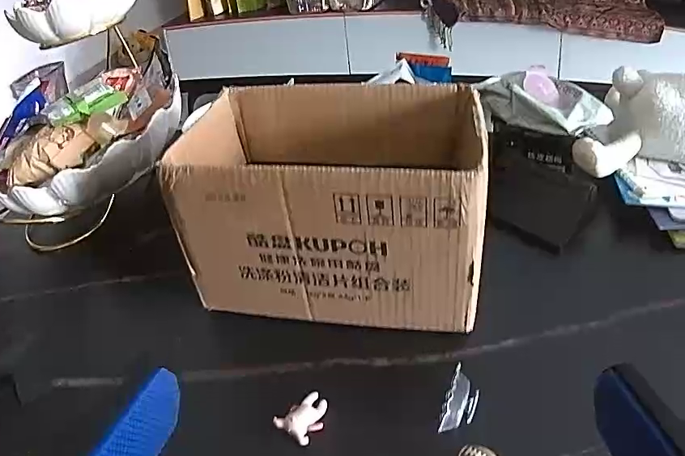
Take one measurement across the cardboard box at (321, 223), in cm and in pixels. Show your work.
Real span: about 20.8 cm
Edges: (319, 320), (326, 84)
Span in the image = sqrt((326 - 319)^2 + (320 - 84)^2) = 236 px
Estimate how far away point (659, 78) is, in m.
0.504
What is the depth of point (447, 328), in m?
0.389
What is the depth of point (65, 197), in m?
0.439
